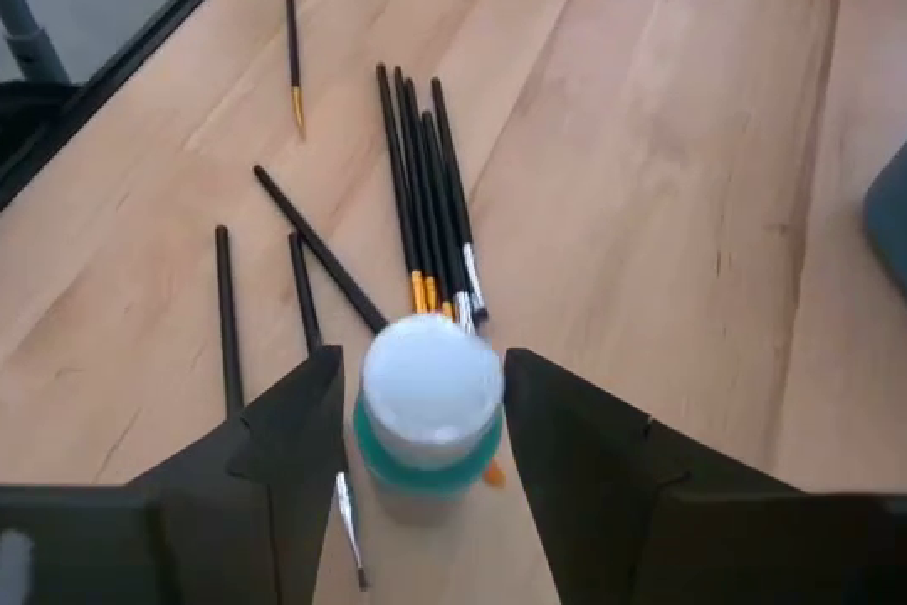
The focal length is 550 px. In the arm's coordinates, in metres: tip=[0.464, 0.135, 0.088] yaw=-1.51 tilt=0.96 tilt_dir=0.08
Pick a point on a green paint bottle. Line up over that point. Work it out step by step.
Green paint bottle: at (427, 412)
Spot straight below the gripper: (432, 399)
Offset right in the image ≈ -0.003 m
Offset up in the image ≈ -0.009 m
Image right, in the arm's axes = (cos(yaw), sin(yaw)) = (cos(-1.51), sin(-1.51)) = (0.061, -0.998)
Image up, in the arm's axes = (-sin(yaw), cos(yaw)) = (0.998, 0.061)
Move = offset right · image right + offset up · image up = -0.003 · (0.061, -0.998) + (-0.009) · (0.998, 0.061) = (-0.009, 0.002) m
Target = tip + move = (0.464, 0.135) + (-0.009, 0.002) = (0.455, 0.137) m
Distance to move = √((-0.009)² + 0.002²) = 0.009 m
Lined up before moving (within 0.02 m)? 0.009 < 0.02, so yes
